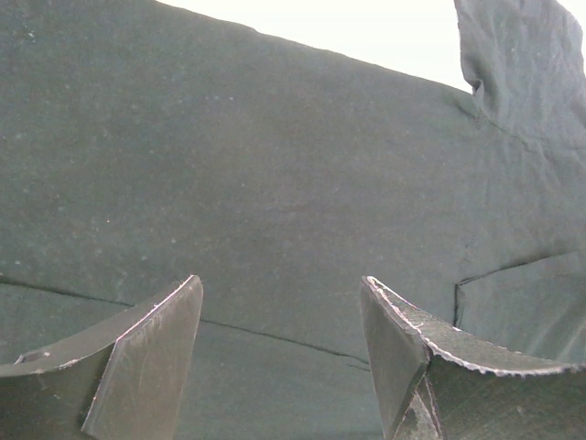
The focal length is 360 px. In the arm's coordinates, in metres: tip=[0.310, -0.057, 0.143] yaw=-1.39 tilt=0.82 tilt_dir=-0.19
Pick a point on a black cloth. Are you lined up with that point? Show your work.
Black cloth: pixel (178, 142)
Where the gripper would land if lowered vertically: (222, 240)
Gap right in the picture: about -0.031 m
Gap up in the picture: about 0.072 m
Picture right, in the arm's axes = (cos(yaw), sin(yaw)) = (cos(-1.39), sin(-1.39)) = (0.180, -0.984)
Picture up, in the arm's axes = (-sin(yaw), cos(yaw)) = (0.984, 0.180)
Move = gap right * picture right + gap up * picture up = -0.031 * (0.180, -0.984) + 0.072 * (0.984, 0.180) = (0.065, 0.043) m
Target = tip + move = (0.310, -0.057) + (0.065, 0.043) = (0.375, -0.014) m
Length of the move = sqrt(0.065^2 + 0.043^2) = 0.078 m
Lined up (within 0.02 m)? 0.078 >= 0.02, so no
